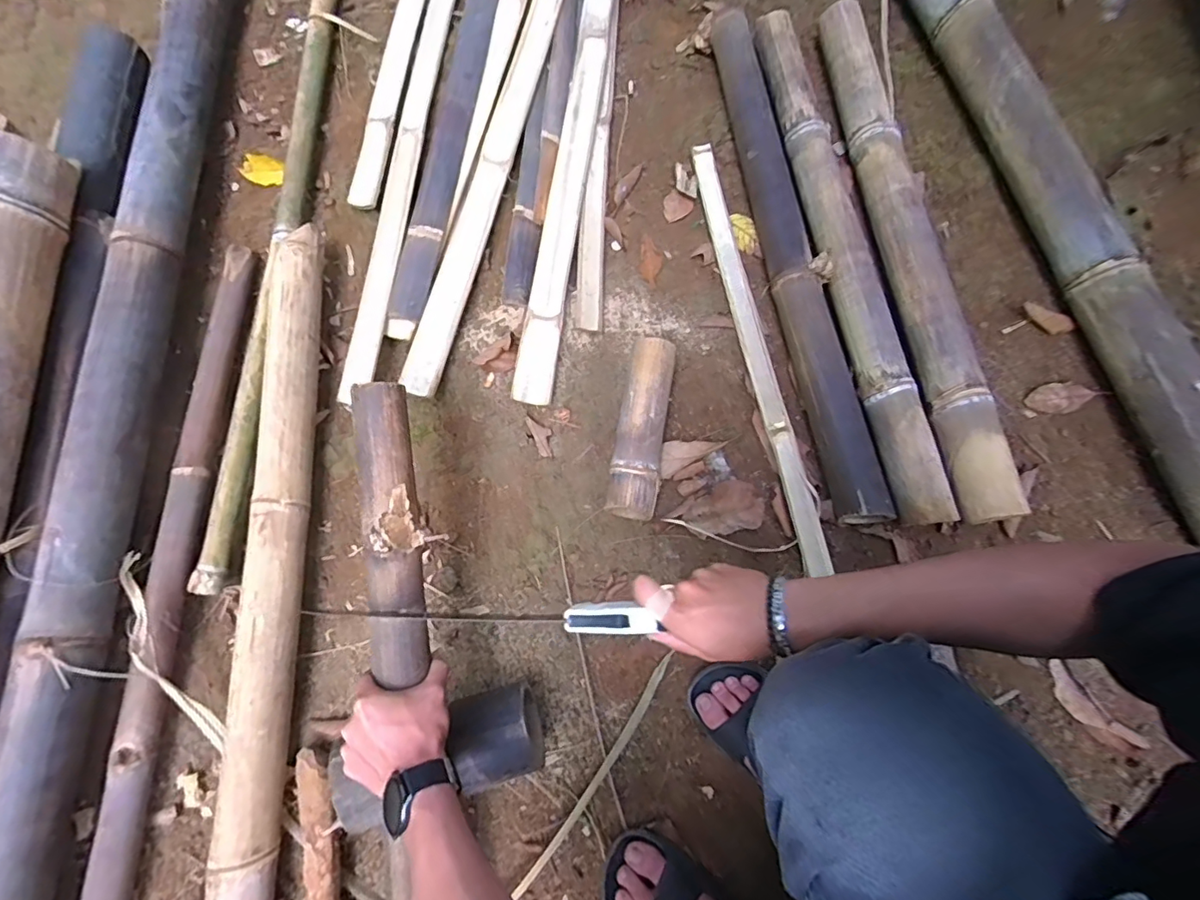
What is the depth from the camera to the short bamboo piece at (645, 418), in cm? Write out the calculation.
Edge pixels: (652, 336), (629, 519)
Actual size parallel to the image plane ≈ 25.5 cm
Size in pixels = √((652 - 629)² + (519 - 336)²) = 184 px
Focal length ≈ 530 px
Depth = focal length × actual size / size in pixels = 530 × 25.5 / 184 = 73.5 cm
